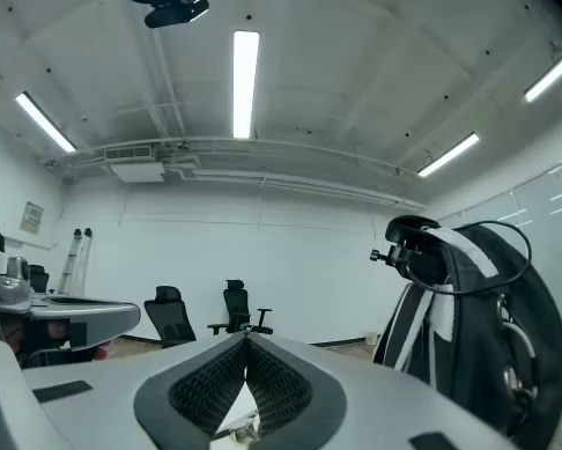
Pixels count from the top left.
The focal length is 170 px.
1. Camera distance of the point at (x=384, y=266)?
Approximately 11.0 feet
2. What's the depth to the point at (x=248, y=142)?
Approximately 9.0 feet
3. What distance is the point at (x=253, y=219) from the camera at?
Approximately 9.6 feet
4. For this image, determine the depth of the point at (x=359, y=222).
Approximately 11.5 feet
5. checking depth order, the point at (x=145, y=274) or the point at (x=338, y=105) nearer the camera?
The point at (x=145, y=274)
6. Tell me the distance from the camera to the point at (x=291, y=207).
Approximately 10.5 feet
